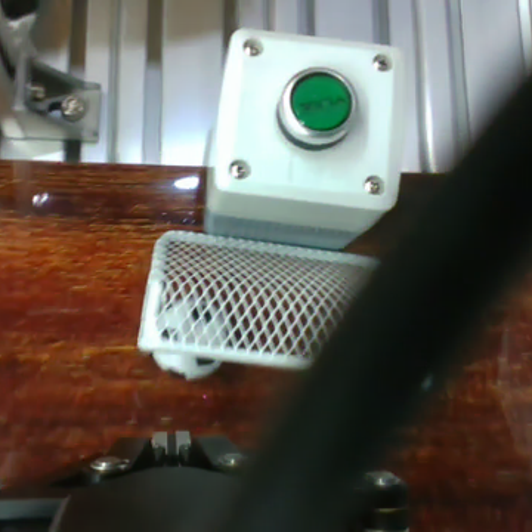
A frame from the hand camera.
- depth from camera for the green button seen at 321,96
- The camera is 253 mm from the green button seen at 321,96.
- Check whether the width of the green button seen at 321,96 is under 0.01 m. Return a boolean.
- false
